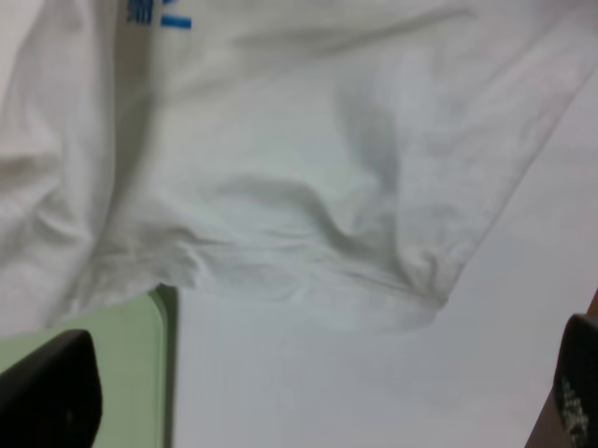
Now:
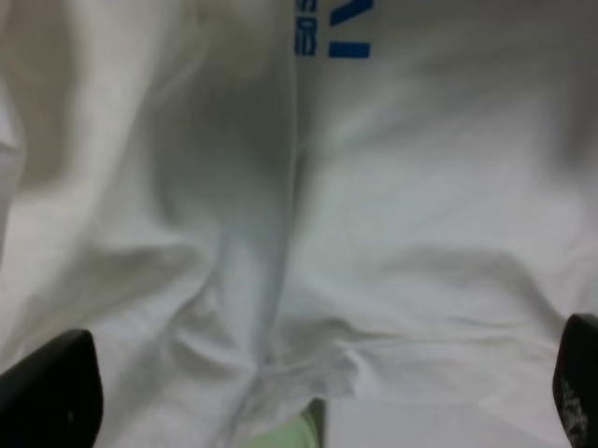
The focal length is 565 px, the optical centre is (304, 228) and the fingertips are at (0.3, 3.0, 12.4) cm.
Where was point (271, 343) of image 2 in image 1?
[124, 237]
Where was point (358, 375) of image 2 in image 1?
[198, 271]
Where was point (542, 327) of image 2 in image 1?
[326, 238]
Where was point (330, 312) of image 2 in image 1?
[177, 222]
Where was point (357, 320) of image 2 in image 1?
[197, 229]
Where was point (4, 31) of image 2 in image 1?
out of view
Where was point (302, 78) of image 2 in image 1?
[142, 40]
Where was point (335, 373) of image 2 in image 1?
[178, 267]
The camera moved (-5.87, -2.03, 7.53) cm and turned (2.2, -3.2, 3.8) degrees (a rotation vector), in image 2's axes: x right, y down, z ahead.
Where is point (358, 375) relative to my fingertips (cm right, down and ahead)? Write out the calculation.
Match in image 1: (198, 271)
Lens distortion: small
Corrected for the turn = (198, 271) rotated by (-2.2, 3.2, -3.8) degrees = (234, 298)
Parallax in x = 234 - 358 = -124 px
Pixels from centre = 234 - 304 = -70 px
Depth = (focal length × move right - pixels from centre × move ahead) / parallax = (565 × (-5.87) - (-70) × 7.53) / (-124) = (-3316.55 - (-527.1)) / (-124) = -2789.45 / (-124) = 22.5 cm
Right of the camera = (x - centre x) × depth / focal length = (358 - 304) × 22.5 / 565 = 2.2 cm
Down from the camera = (y - centre y) × depth / focal length = (375 - 228) × 22.5 / 565 = 5.9 cm
Offset = (right, down, depth) - fingertips = (2.2, 5.9, 22.5) - (0.3, 3.0, 12.4) = (1.9, 2.9, 10.1) cm
Would closing now pinch that exact spot? no
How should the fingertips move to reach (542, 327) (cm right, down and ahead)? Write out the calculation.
Match in image 1: (326, 238)
Lens distortion: small
Corrected for the turn = (326, 238) rotated by (-2.2, 3.2, -3.8) degrees = (359, 257)
Parallax in x = 359 - 542 = -183 px
Pixels from centre = 359 - 304 = 55 px
Depth = (focal length × move right - pixels from centre × move ahead) / parallax = (565 × (-5.87) - 55 × 7.53) / (-183) = (-3316.55 - 414.15) / (-183) = -3730.7 / (-183) = 20.4 cm
Right of the camera = (x - centre x) × depth / focal length = (542 - 304) × 20.4 / 565 = 8.6 cm
Down from the camera = (y - centre y) × depth / focal length = (327 - 228) × 20.4 / 565 = 3.6 cm
Offset = (right, down, depth) - fingertips = (8.6, 3.6, 20.4) - (0.3, 3.0, 12.4) = (8.3, 0.6, 8.0) cm
Would closing now pinch that exact spot? no
